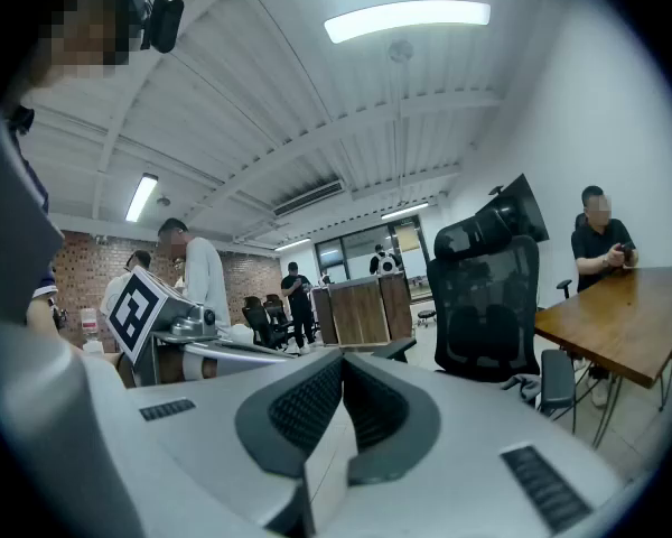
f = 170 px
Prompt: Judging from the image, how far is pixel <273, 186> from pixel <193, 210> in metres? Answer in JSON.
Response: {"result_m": 1.61}

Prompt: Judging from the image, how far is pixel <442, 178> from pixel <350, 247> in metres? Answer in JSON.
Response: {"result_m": 2.69}

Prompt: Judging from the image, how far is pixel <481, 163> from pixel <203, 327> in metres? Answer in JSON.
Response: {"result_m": 3.51}

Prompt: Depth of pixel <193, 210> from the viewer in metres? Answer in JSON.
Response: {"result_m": 2.49}

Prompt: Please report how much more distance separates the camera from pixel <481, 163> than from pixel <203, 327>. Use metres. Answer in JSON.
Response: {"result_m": 1.78}

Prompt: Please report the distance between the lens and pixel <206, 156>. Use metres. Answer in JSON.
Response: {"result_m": 1.54}

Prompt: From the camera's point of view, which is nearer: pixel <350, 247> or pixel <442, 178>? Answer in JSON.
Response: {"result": "pixel <442, 178>"}

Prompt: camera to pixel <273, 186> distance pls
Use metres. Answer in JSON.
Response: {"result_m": 2.58}

